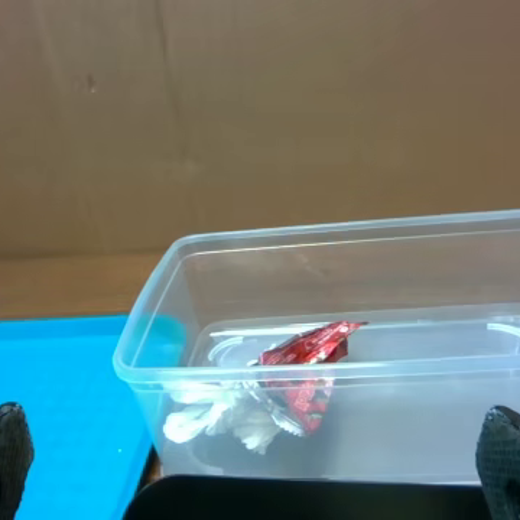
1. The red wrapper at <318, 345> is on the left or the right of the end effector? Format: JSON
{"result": "right"}
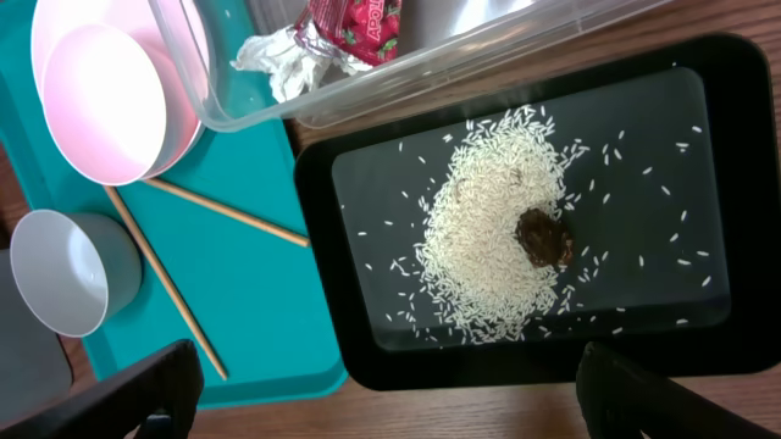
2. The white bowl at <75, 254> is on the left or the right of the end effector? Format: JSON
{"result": "left"}
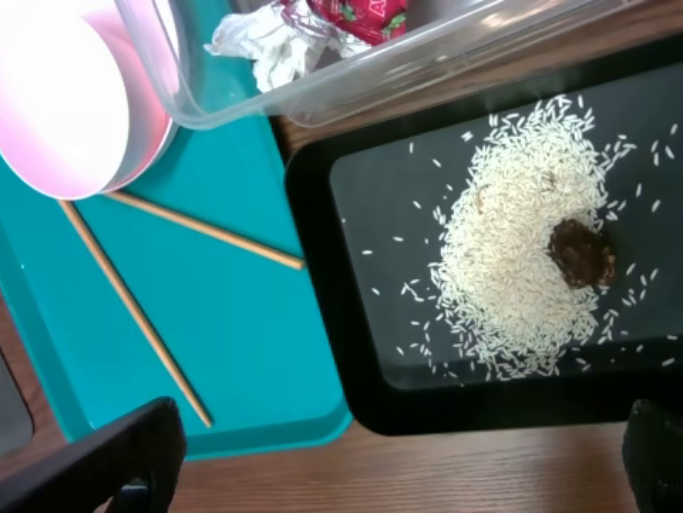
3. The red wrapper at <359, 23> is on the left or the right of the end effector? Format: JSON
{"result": "left"}
